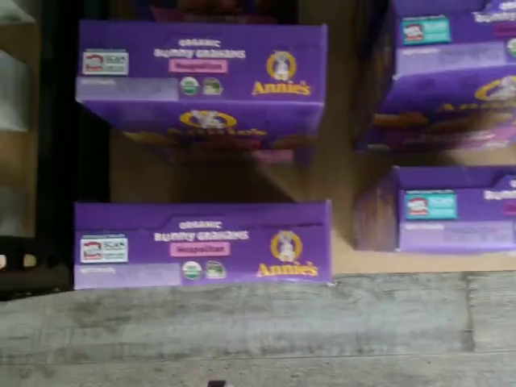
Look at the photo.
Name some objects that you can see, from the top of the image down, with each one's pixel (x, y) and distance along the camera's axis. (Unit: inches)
1. purple cracker box: [439, 81]; 10.8 in
2. purple cracker box: [185, 92]; 10.5 in
3. black plastic crate: [73, 145]; 16.6 in
4. cardboard tray: [337, 173]; 18.0 in
5. purple cracker box: [439, 210]; 9.9 in
6. purple cracker box: [118, 245]; 10.2 in

